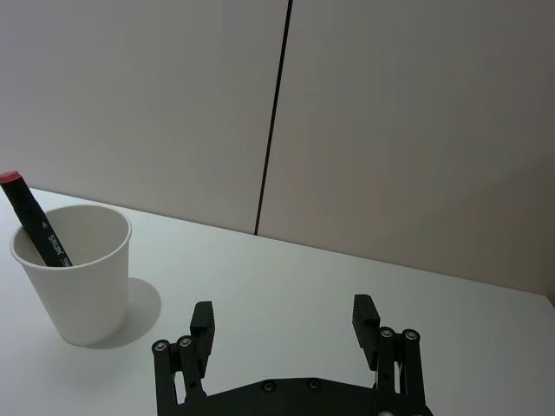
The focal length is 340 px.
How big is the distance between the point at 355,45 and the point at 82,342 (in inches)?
15.62

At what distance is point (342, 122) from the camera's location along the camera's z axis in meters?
0.395

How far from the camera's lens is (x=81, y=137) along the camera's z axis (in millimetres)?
457

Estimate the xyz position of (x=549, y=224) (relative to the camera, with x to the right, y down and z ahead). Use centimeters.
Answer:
(34.4, 1.9, 42.5)

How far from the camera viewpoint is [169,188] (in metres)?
0.483

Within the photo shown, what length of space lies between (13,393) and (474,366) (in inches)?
18.08

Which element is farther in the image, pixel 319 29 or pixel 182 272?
pixel 182 272

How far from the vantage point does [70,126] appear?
45.0 cm

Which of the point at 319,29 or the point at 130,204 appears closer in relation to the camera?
the point at 319,29

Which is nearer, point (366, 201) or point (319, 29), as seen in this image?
point (319, 29)

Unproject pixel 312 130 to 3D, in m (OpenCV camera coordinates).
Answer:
(0.044, -0.093, 0.406)

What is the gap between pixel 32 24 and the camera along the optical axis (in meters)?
0.384

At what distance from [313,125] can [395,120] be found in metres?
0.092

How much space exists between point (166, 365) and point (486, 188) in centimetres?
41.5

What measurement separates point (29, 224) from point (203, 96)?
0.225 m

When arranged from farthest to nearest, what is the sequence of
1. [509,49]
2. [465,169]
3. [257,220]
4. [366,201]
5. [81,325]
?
[257,220], [366,201], [465,169], [509,49], [81,325]

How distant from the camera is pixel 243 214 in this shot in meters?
0.488

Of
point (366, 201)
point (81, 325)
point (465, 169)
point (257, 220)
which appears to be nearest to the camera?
point (81, 325)

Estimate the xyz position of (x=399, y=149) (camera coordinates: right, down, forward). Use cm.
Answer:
(14.6, -7.0, 40.2)

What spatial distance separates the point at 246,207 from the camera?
1.579 ft

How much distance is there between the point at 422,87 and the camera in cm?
36.0

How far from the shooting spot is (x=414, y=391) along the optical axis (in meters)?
0.129

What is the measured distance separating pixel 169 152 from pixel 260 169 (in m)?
0.123
